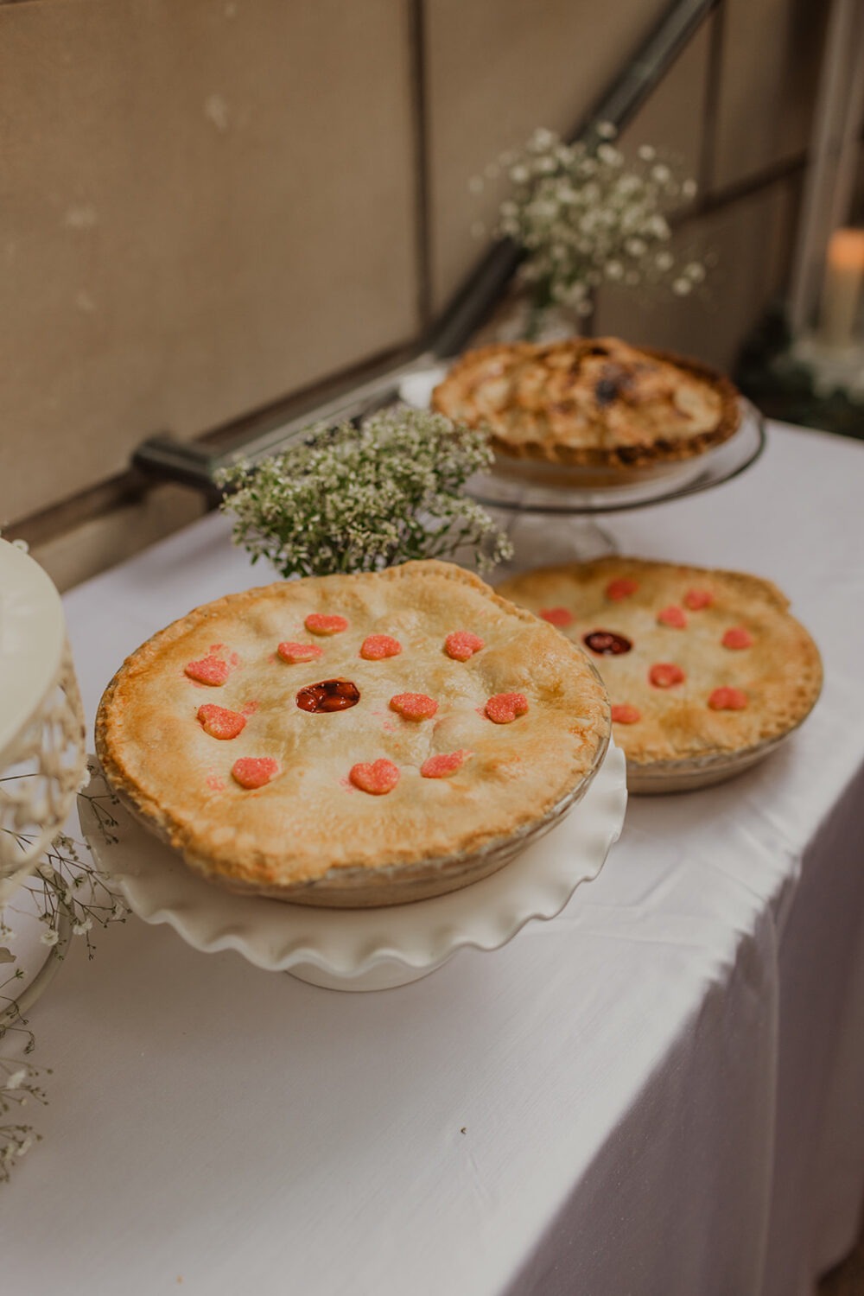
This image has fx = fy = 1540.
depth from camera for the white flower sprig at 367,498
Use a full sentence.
The white flower sprig at 367,498 appears at a camera distance of 93.1 cm.
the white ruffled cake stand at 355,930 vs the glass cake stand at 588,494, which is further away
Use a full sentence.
Of the pair the white ruffled cake stand at 355,930 and the glass cake stand at 588,494, the one farther out is the glass cake stand.
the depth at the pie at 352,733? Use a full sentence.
The camera sees the pie at 352,733 at a depth of 79.7 cm.
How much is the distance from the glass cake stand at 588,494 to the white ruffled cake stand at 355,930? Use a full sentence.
The distance separating the glass cake stand at 588,494 and the white ruffled cake stand at 355,930 is roughly 47.4 cm.
